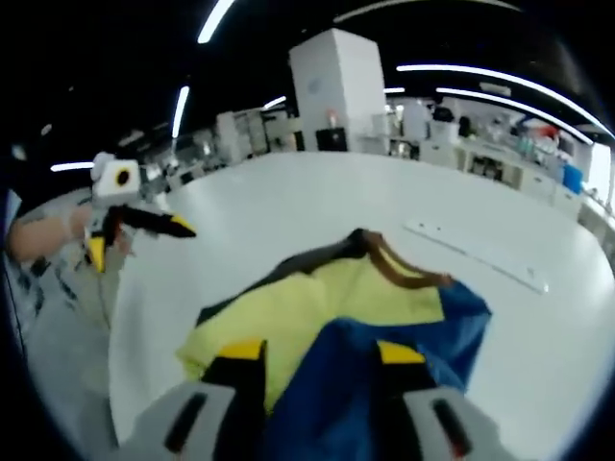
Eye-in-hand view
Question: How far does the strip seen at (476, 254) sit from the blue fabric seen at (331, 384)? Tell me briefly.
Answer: ~0.304 m

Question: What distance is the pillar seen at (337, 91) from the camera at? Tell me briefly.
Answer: 2.030 m.

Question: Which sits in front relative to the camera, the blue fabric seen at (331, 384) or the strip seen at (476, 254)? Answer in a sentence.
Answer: I'd say the blue fabric.

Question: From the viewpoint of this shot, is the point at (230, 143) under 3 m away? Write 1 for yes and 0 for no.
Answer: 0

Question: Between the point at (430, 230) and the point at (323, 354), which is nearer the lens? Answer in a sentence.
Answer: The point at (323, 354) is closer.

